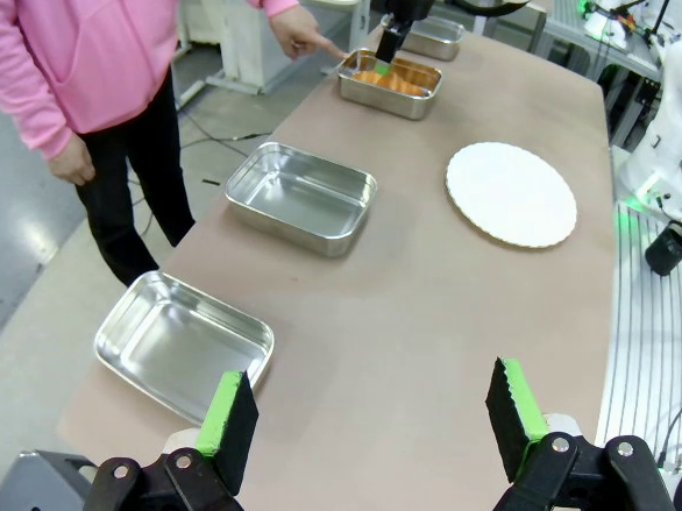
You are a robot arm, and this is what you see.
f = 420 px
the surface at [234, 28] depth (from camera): 199 centimetres.
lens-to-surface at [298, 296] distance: 51 centimetres.
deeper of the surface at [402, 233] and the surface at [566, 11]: The surface at [566, 11].
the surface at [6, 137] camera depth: 200 centimetres.
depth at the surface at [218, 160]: 191 centimetres.
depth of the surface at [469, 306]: 52 centimetres.
